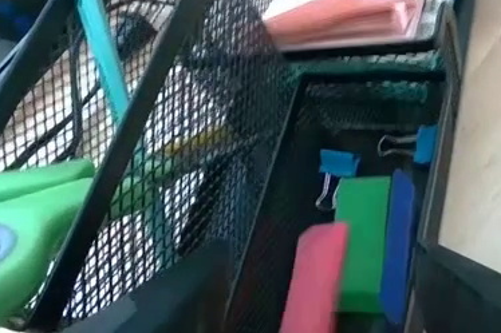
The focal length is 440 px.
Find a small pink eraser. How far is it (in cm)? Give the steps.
Pixel: (308, 325)
Edge pixels: (289, 288), (338, 298)
Apparent span = sqrt((338 - 289)^2 + (298 - 288)^2) = 50 px
True span: about 1.7 cm
Distance from the camera = focal length * true span / apparent span = 440 * 1.7 / 50 = 15.0 cm
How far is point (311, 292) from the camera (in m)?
0.15
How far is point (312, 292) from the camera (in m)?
0.15
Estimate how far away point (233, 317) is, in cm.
14.1
